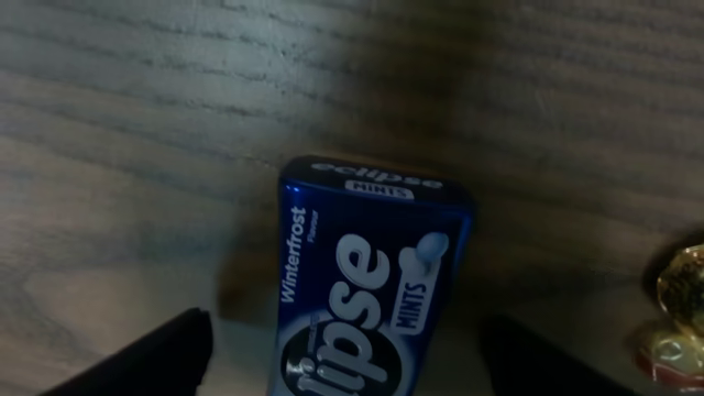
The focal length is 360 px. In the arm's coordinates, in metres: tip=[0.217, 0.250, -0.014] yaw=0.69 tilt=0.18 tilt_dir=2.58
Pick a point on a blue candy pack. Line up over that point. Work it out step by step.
Blue candy pack: at (375, 221)
Where the gripper would land: (351, 312)
Error right in the picture ≈ 0.006 m
Error up in the picture ≈ 0.037 m
Picture right, in the arm's axes = (cos(yaw), sin(yaw)) = (cos(0.69), sin(0.69)) = (0.771, 0.637)
Picture up, in the arm's axes = (-sin(yaw), cos(yaw)) = (-0.637, 0.771)
Move = error right × picture right + error up × picture up = 0.006 × (0.771, 0.637) + 0.037 × (-0.637, 0.771) = (-0.019, 0.032) m
Target = tip + move = (0.217, 0.250) + (-0.019, 0.032) = (0.198, 0.282) m
Distance to move = √((-0.019)² + 0.032²) = 0.037 m
Lined up before moving (within 0.02 m)? 0.037 ≥ 0.02, so no
